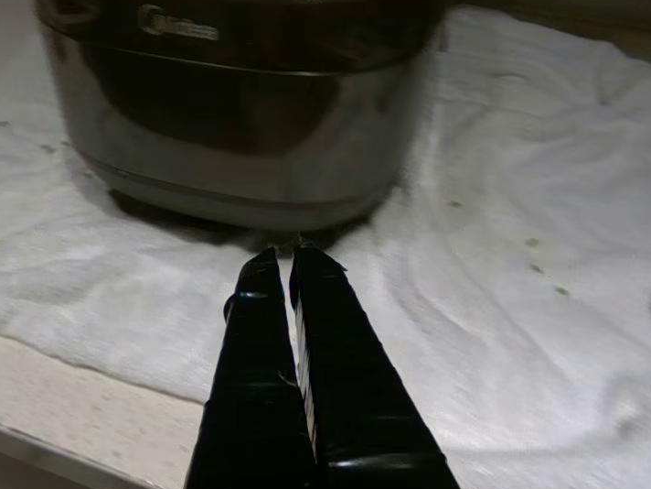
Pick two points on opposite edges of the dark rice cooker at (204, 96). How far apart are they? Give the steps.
Physical size ≈ 22.0 cm
Edges: (58, 96), (409, 96)
Apparent size = 409 - 58 = 351 px
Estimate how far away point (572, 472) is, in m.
0.311
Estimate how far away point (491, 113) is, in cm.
52.2
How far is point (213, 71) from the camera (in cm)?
31.1
